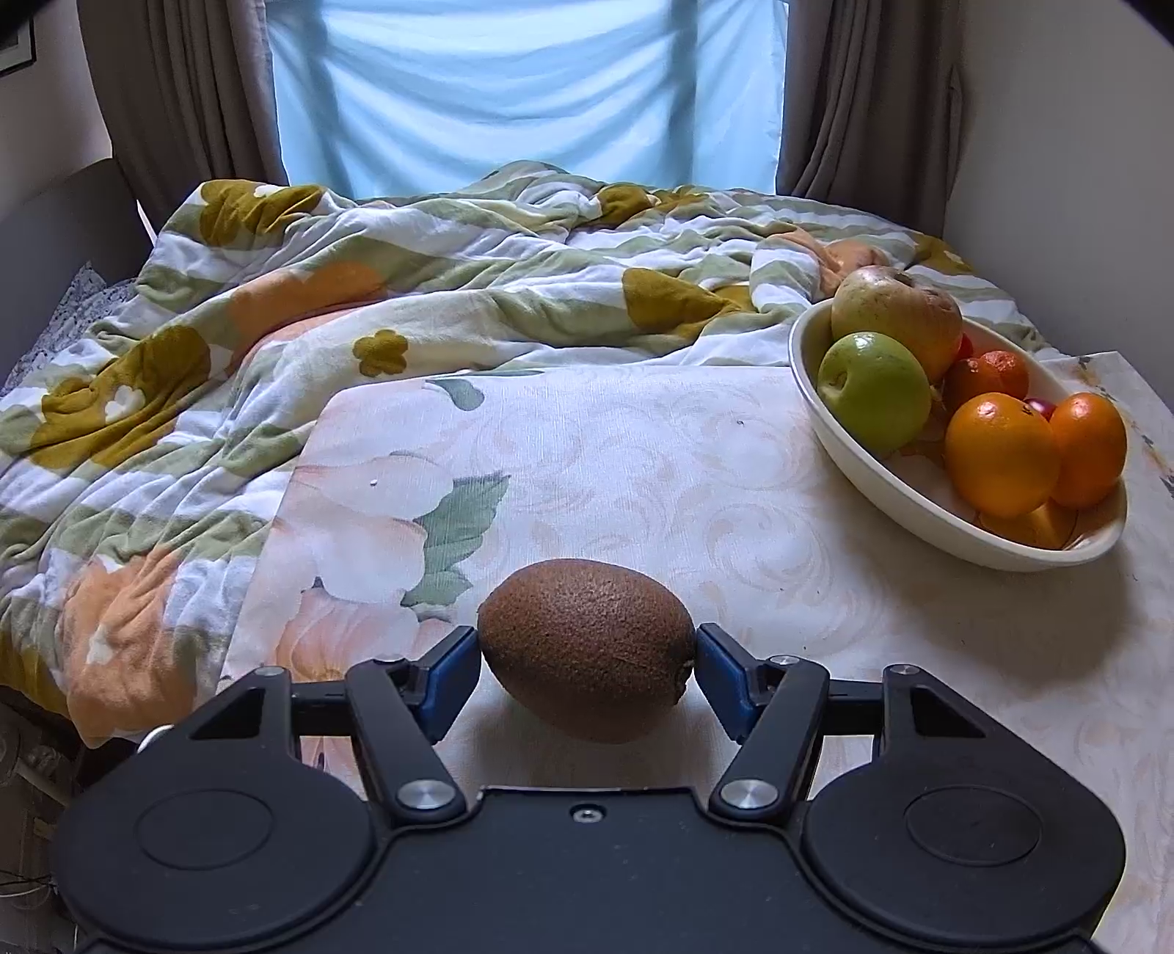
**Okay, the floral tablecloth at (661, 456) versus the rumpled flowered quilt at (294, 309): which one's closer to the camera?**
Of the floral tablecloth at (661, 456) and the rumpled flowered quilt at (294, 309), the shallower in depth is the floral tablecloth.

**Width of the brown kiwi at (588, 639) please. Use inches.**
Edge to edge, the brown kiwi at (588, 639) spans 2.1in.

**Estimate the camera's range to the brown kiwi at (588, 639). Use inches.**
The distance between the lens and the brown kiwi at (588, 639) is 4.9in.

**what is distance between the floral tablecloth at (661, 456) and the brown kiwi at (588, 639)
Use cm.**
Going straight from the floral tablecloth at (661, 456) to the brown kiwi at (588, 639) covers 12.6cm.

